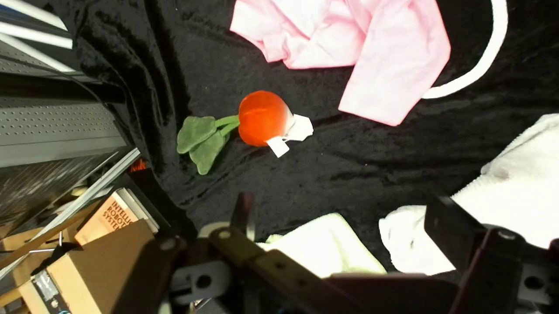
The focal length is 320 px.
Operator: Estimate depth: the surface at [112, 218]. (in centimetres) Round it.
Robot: 104
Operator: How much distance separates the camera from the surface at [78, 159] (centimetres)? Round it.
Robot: 130
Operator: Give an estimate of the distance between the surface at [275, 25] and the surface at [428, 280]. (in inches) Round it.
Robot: 17
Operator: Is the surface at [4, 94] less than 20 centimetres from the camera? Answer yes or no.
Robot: no
